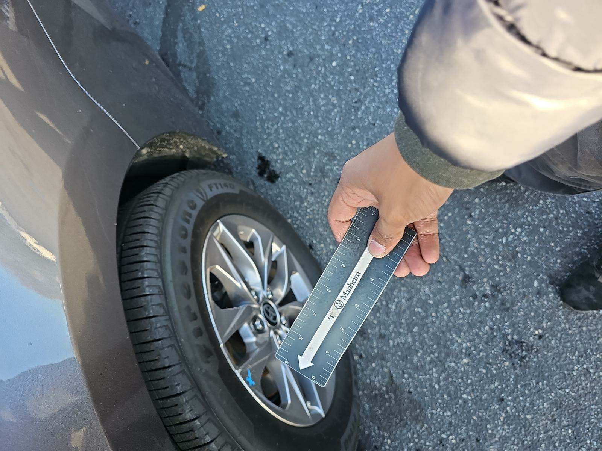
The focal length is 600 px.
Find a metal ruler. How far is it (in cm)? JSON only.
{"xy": [341, 300], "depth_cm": 56.5}
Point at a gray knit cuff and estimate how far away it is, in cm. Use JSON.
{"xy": [436, 162], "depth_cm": 41.8}
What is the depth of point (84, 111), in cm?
53.1
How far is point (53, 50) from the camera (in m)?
0.525
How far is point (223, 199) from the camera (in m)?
0.647
